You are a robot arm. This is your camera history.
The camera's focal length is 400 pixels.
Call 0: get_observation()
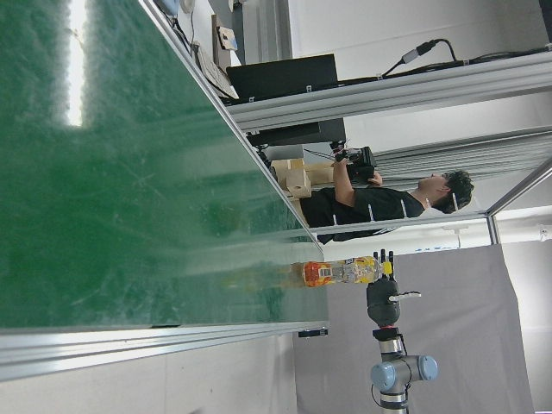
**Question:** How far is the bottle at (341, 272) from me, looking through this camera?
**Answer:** From the viewpoint of this photo, the bottle at (341, 272) is 1099 mm away.

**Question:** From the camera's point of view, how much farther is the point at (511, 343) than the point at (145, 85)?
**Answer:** The range offset of the point at (511, 343) beyond the point at (145, 85) is 1257 mm.

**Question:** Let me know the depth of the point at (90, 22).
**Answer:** The image puts the point at (90, 22) at a depth of 242 mm.

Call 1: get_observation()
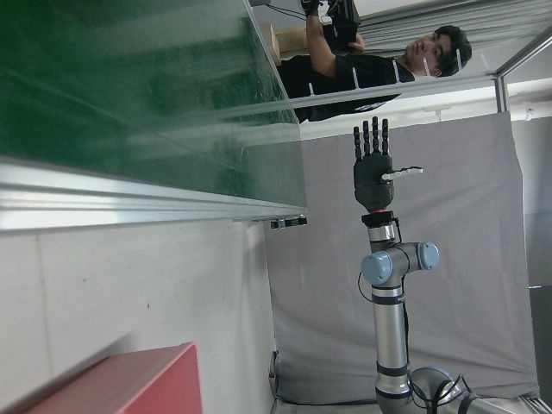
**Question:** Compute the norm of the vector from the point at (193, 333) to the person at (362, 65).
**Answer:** A straight line from the point at (193, 333) to the person at (362, 65) would be 1447 mm long.

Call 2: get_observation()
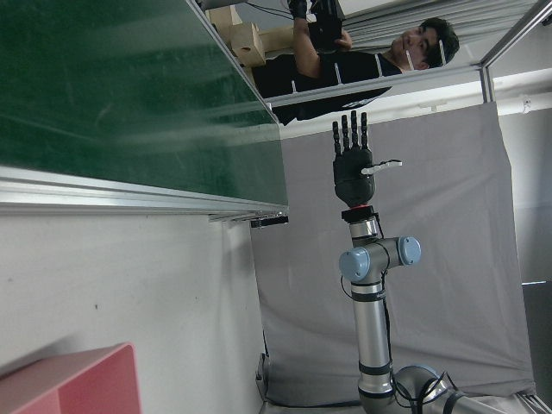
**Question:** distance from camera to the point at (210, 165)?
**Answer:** Looking through the camera, the point at (210, 165) is about 530 mm away.

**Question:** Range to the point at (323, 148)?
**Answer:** From the look of it, the point at (323, 148) is 1482 mm from the camera.

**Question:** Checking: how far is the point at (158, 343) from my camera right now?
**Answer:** The distance between the lens and the point at (158, 343) is 726 mm.

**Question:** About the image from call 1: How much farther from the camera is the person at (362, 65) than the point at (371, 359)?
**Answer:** Relative to the point at (371, 359), the person at (362, 65) is further back by 294 mm.

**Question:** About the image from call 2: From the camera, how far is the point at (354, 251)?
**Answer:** Relative to the camera, the point at (354, 251) sits at a depth of 965 mm.

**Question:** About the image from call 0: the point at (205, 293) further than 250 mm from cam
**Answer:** yes

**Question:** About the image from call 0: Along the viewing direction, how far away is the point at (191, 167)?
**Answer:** The camera sees the point at (191, 167) at a depth of 370 mm.

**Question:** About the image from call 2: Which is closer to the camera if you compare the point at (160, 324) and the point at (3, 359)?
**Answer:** From the camera's viewpoint, the closer of the point at (160, 324) and the point at (3, 359) is the point at (3, 359).

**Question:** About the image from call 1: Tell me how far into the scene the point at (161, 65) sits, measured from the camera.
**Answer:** The range from the camera to the point at (161, 65) is 215 mm.

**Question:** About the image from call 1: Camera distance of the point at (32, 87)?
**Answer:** The point at (32, 87) has a depth from the camera of 117 mm.

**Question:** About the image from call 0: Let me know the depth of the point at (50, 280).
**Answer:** The camera sees the point at (50, 280) at a depth of 189 mm.

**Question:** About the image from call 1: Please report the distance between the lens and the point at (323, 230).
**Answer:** The camera sees the point at (323, 230) at a depth of 1505 mm.

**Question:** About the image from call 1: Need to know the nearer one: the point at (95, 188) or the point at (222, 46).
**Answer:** Between the point at (95, 188) and the point at (222, 46), the one that comes first in depth is the point at (95, 188).

